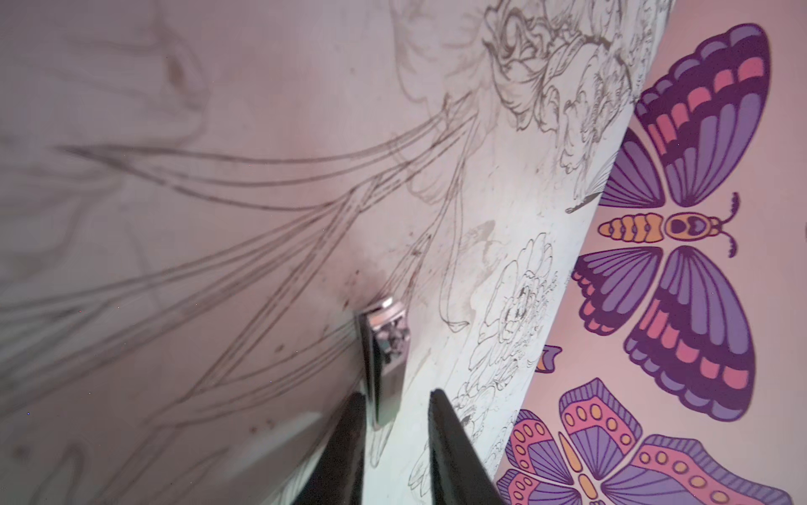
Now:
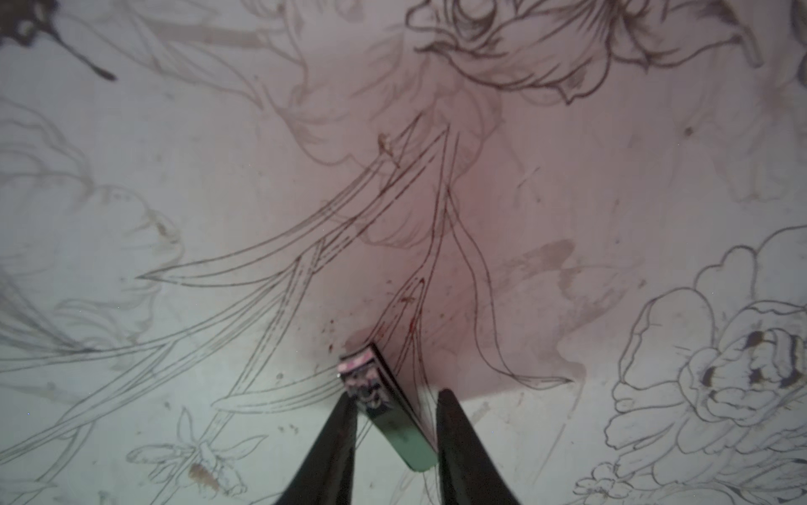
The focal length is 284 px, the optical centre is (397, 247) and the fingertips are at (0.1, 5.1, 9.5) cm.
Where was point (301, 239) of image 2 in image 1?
[362, 168]
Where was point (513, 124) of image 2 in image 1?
[499, 130]
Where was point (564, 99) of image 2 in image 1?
[516, 127]
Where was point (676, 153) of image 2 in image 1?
[532, 181]
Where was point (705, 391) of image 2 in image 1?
[504, 324]
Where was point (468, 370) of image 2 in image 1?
[429, 320]
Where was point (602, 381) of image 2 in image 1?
[478, 322]
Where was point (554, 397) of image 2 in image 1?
[459, 337]
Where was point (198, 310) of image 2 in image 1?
[190, 242]
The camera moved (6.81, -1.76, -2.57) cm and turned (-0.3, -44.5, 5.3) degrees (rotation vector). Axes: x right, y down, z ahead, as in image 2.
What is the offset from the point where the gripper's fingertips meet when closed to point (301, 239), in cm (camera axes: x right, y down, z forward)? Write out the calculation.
Match in image 1: (362, 168)
Lens distortion: small
With the camera's turn undone = (362, 168) rotated by (0.3, 44.5, -5.3) degrees = (604, 139)
Shift in x = 604 − 301 = 303 px
Pixels from centre = 604 − 397 = 207 px
Depth = (focal length × move right − pixels from centre × move ahead) / shift = (284 × 6.81 − 207 × (-2.57)) / 303 = (1934.04 − (-531.99)) / 303 = 2466.03 / 303 = 8.1 cm
Right of the camera = (x − centre x) × depth / focal length = (301 − 397) × 8.1 / 284 = -2.7 cm
Down from the camera = (y − centre y) × depth / focal length = (239 − 247) × 8.1 / 284 = -0.2 cm
From the fingertips = (right, down, depth) − fingertips = (-2.7, -0.2, 8.1) − (0.1, 5.1, 9.5) = (-2.8, -5.3, -1.4) cm
Between the fingers? no
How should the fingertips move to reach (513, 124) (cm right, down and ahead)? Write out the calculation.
Match in image 1: (499, 130)
Lens distortion: small
With the camera's turn undone = (499, 130) rotated by (0.3, 44.5, -5.3) degrees = (948, -40)
Shift in x = 948 − 513 = 435 px
Pixels from centre = 948 − 397 = 551 px
Depth = (focal length × move right − pixels from centre × move ahead) / shift = (284 × 6.81 − 551 × (-2.57)) / 435 = (1934.04 − (-1416.07)) / 435 = 3350.11 / 435 = 7.7 cm
Right of the camera ≈ 3.2 cm
Down from the camera ≈ -3.1 cm
From the fingertips = (right, down, depth) − fingertips = (3.2, -3.1, 7.7) − (0.1, 5.1, 9.5) = (3.1, -8.2, -1.8) cm
Between the fingers? no
